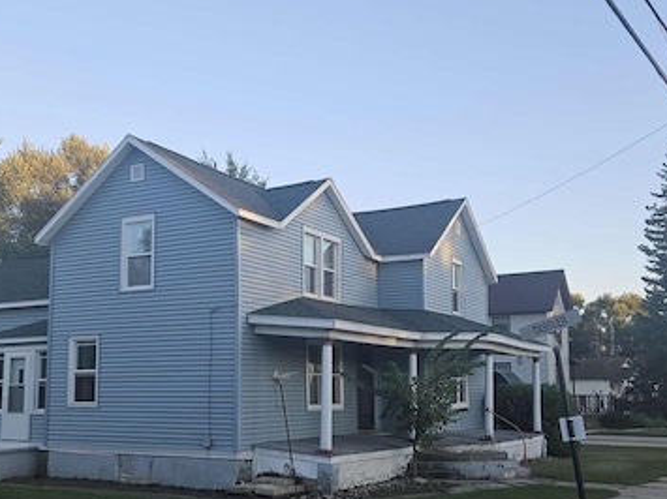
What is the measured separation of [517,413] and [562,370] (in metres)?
16.6

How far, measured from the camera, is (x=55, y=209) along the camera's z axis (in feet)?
121

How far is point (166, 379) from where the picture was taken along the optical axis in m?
16.6

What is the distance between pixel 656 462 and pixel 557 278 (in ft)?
69.9

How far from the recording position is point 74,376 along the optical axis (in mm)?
18023

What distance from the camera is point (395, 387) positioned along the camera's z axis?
53.5ft

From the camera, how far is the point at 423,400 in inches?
639

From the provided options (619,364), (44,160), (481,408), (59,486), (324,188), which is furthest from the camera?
(619,364)

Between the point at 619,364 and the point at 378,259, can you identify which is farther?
the point at 619,364

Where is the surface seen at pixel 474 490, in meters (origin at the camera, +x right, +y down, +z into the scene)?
(2.64, 4.52, 15.26)

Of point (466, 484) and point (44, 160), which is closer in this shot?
point (466, 484)

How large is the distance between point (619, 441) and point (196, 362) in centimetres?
2008

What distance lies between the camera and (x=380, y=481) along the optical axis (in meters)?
16.4

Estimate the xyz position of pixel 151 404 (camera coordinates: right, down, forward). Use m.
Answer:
(-3.72, 3.17, 16.68)

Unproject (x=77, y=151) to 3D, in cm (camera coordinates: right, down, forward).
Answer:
(-1262, -482, 4122)

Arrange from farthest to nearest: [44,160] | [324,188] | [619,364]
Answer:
[619,364] > [44,160] > [324,188]

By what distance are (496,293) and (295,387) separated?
2677cm

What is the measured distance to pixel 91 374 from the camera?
17.8 meters

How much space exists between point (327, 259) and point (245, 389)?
5.06 m

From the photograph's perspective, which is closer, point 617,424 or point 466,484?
point 466,484

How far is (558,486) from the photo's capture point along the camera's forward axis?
16.2 m

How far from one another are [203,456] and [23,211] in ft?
78.5

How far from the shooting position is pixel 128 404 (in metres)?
17.0
